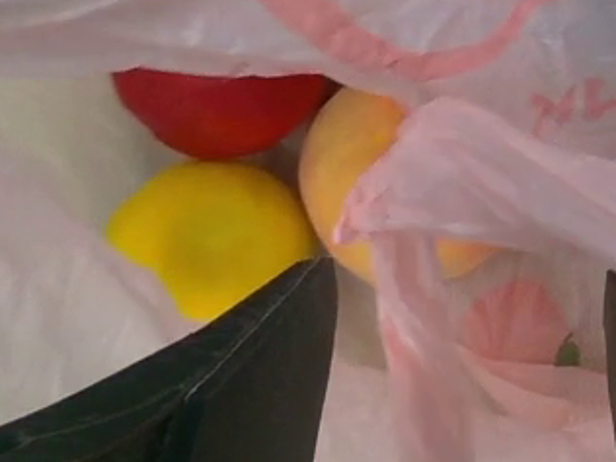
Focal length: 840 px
farther one between the spot at 211,266 and the spot at 453,149: spot at 211,266
the spot at 496,178 distance from lens (metres): 0.125
Euclidean distance the spot at 570,168 to the spot at 394,213 (metres): 0.035
greater camera distance (the spot at 570,168, the spot at 394,213): spot at 394,213
